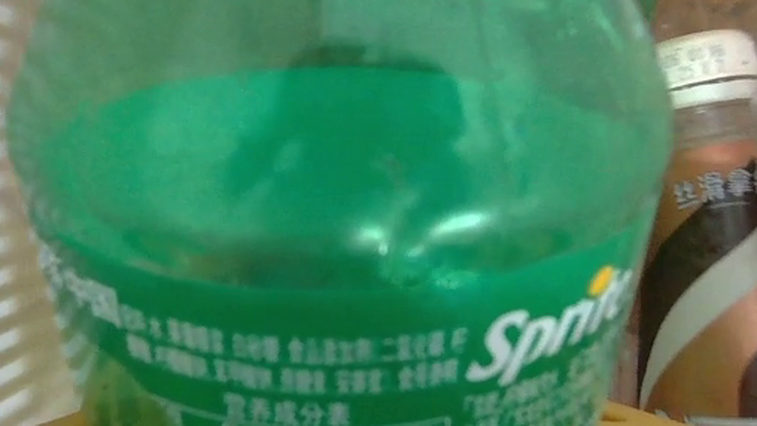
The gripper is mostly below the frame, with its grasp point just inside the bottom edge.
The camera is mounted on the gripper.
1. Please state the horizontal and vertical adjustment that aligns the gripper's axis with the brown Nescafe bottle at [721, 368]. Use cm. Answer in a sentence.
In the gripper's frame, pointing the fingers straight at the brown Nescafe bottle at [721, 368] calls for a shift of 8.9 cm right and 2.0 cm down.
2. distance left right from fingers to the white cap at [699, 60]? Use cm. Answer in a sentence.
Relative to the jaws, the side-to-side position of the white cap at [699, 60] is 8.9 cm right.
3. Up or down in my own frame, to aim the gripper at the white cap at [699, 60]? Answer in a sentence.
For pointing at the white cap at [699, 60], the required vertical shift in the tool frame is up.
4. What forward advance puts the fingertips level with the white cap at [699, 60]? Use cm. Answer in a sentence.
In the pointing direction, the distance still to close between the jaws and the white cap at [699, 60] is 7.4 cm.
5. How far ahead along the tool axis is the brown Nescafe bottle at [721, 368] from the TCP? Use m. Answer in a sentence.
To be level with the brown Nescafe bottle at [721, 368], the gripper must still advance 0.034 m.
